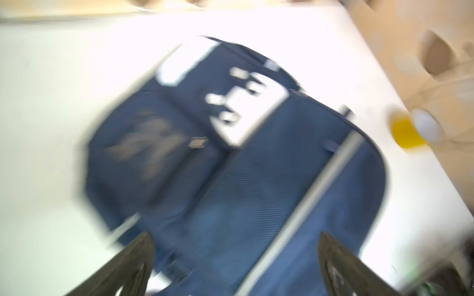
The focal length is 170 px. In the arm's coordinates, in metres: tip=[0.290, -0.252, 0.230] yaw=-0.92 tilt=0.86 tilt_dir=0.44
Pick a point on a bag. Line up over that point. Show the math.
Bag: at (242, 169)
Spot straight below the gripper: (215, 227)
Gap right in the image: about 0.032 m
Gap up in the image: about 0.066 m
Image right, in the arm's axes = (cos(yaw), sin(yaw)) = (cos(-0.92), sin(-0.92)) = (0.606, -0.796)
Image up, in the arm's axes = (-sin(yaw), cos(yaw)) = (0.796, 0.606)
Move = gap right * image right + gap up * image up = 0.032 * (0.606, -0.796) + 0.066 * (0.796, 0.606) = (0.072, 0.015) m
New position = tip + move = (0.290, -0.252) + (0.072, 0.015) = (0.362, -0.237) m
Length of the move = sqrt(0.072^2 + 0.015^2) = 0.074 m
Lined up already (within 0.02 m)? 0.074 >= 0.02, so no
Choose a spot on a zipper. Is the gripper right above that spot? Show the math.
Zipper: at (196, 145)
Spot straight below the gripper: (215, 227)
Gap right in the image: about -0.029 m
Gap up in the image: about 0.104 m
Image right, in the arm's axes = (cos(yaw), sin(yaw)) = (cos(-0.92), sin(-0.92)) = (0.606, -0.796)
Image up, in the arm's axes = (-sin(yaw), cos(yaw)) = (0.796, 0.606)
Move = gap right * image right + gap up * image up = -0.029 * (0.606, -0.796) + 0.104 * (0.796, 0.606) = (0.065, 0.086) m
New position = tip + move = (0.290, -0.252) + (0.065, 0.086) = (0.355, -0.166) m
Length of the move = sqrt(0.065^2 + 0.086^2) = 0.108 m
Lined up (within 0.02 m)? 0.108 >= 0.02, so no
